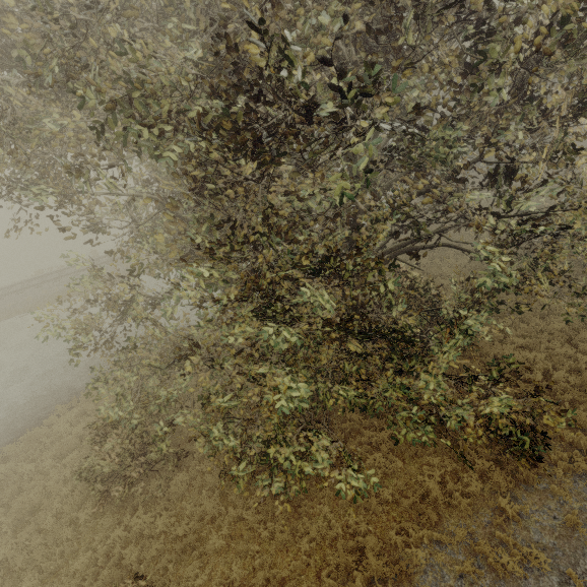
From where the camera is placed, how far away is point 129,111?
13.3 feet

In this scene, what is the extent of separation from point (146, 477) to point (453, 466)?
10.4m

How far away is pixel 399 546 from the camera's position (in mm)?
8554

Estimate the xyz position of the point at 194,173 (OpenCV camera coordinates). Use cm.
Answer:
(-138, -167, 453)

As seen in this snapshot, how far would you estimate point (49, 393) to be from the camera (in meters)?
16.4

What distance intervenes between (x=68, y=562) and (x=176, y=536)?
3.45 metres

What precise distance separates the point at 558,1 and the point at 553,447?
37.9 feet

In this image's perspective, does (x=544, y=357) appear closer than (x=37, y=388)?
Yes

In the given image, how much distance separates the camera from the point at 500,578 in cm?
774

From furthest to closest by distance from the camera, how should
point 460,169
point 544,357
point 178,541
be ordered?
point 544,357, point 178,541, point 460,169

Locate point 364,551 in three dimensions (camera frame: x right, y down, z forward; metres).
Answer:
(1.90, 7.01, 8.69)

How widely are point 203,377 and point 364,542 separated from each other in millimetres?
6512

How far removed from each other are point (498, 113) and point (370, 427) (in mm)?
9865

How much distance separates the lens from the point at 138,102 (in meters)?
4.08

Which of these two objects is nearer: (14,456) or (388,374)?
(388,374)

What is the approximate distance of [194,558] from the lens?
8.96 meters

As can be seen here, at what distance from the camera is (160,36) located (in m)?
5.14

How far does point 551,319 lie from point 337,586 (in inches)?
523

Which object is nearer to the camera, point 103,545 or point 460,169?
point 460,169

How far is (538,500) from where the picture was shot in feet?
29.2

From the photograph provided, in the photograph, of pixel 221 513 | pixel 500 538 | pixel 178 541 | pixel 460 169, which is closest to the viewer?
pixel 460 169

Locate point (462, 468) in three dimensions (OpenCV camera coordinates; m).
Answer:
(5.23, 5.45, 10.06)
